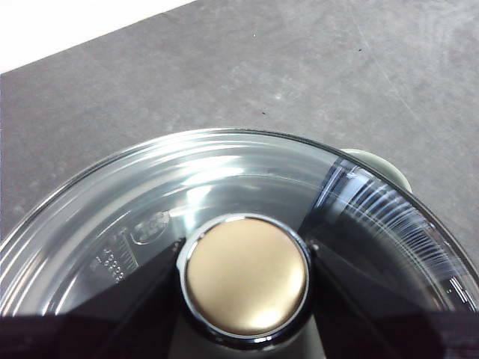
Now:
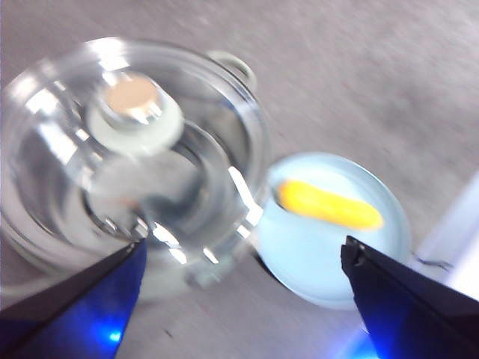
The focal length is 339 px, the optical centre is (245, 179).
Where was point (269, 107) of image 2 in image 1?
hidden
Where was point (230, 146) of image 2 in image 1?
hidden
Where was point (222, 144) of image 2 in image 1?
hidden
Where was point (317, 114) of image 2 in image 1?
[461, 216]
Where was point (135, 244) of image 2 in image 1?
on the gripper
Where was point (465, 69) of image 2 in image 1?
out of view
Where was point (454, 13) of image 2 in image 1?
out of view
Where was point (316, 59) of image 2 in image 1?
[435, 137]
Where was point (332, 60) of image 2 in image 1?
[456, 138]
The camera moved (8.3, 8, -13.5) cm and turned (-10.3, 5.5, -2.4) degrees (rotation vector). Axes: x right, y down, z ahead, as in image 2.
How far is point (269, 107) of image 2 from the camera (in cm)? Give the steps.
In image 1: hidden, so can't triangulate
Depth by eye: about 51.4 cm
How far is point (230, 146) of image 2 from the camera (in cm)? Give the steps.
In image 1: hidden, so can't triangulate
Depth by eye: about 38.3 cm
